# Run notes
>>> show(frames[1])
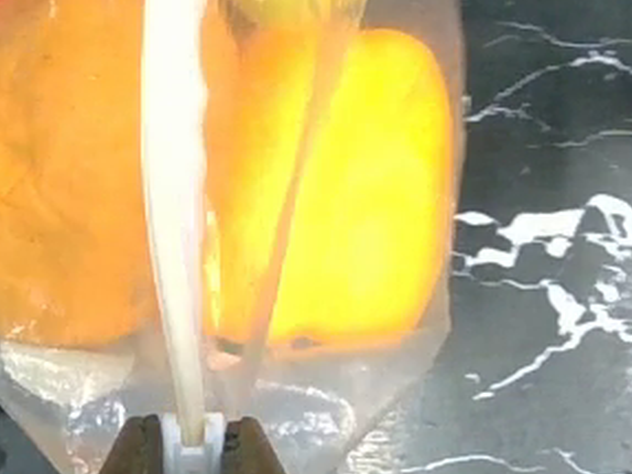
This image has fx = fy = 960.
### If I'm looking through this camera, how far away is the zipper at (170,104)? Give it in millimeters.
131

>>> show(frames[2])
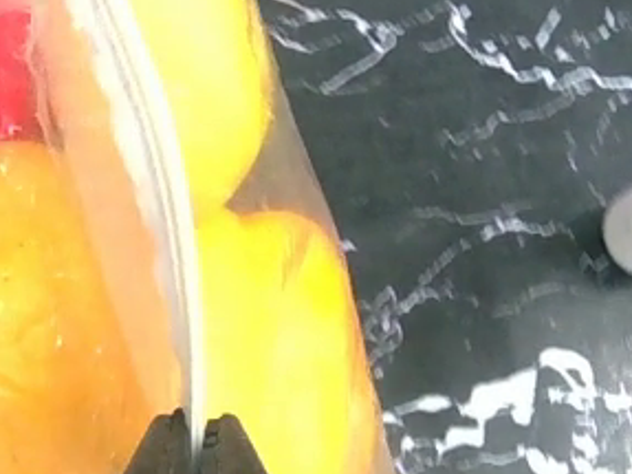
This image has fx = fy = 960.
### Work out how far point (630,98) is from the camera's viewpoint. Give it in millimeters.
398

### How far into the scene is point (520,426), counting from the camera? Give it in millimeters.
356

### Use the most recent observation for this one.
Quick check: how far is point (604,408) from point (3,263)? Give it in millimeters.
260

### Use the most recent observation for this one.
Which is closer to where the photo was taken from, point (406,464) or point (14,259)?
point (14,259)

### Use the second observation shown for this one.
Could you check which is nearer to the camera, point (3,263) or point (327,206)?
point (3,263)

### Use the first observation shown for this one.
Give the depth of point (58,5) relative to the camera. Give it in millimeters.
166

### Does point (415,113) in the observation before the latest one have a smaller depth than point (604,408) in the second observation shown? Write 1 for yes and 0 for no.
1

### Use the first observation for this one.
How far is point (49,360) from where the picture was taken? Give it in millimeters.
171

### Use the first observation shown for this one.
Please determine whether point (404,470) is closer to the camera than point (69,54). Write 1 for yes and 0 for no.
0

